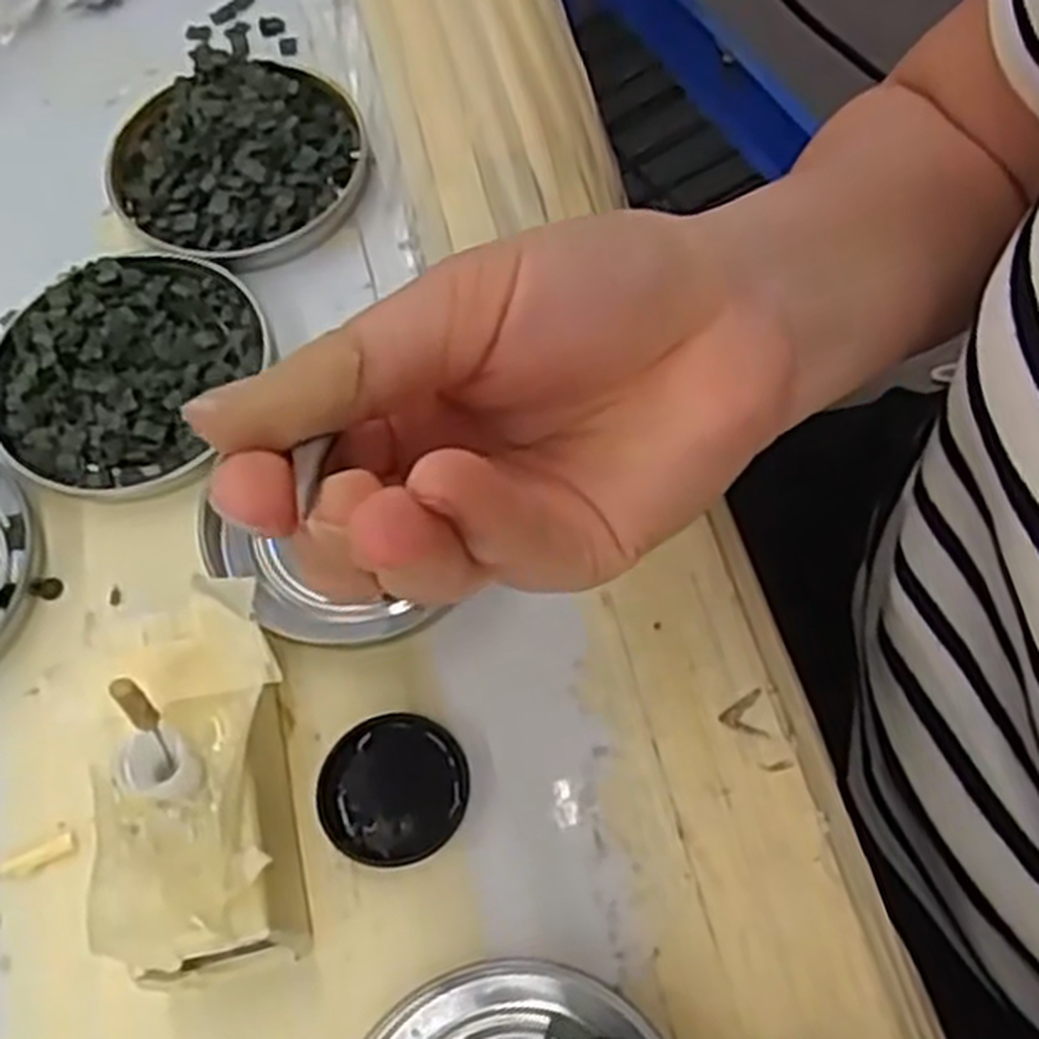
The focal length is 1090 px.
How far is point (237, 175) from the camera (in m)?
0.33
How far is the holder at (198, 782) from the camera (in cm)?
25.1
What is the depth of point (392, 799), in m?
0.26
